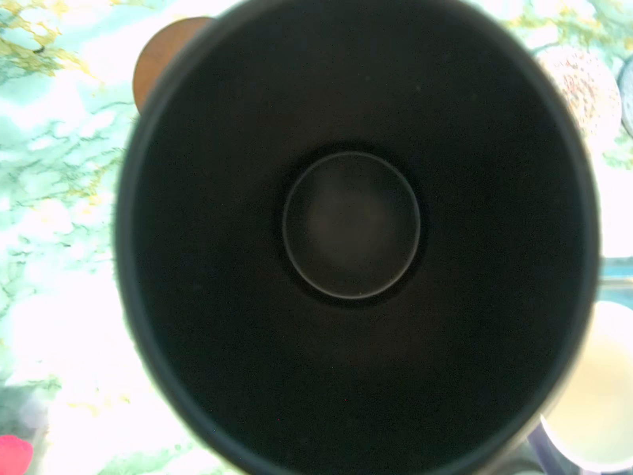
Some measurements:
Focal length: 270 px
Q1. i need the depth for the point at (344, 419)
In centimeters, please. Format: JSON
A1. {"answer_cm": 7.0}

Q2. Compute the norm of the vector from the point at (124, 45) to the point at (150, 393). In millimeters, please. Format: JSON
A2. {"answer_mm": 282}

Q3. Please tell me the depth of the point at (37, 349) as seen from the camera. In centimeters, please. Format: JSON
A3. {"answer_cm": 24.7}

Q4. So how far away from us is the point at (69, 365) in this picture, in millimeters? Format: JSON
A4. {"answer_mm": 248}

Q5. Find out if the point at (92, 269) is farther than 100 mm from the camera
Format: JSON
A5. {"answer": true}

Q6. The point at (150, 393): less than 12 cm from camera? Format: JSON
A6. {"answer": false}

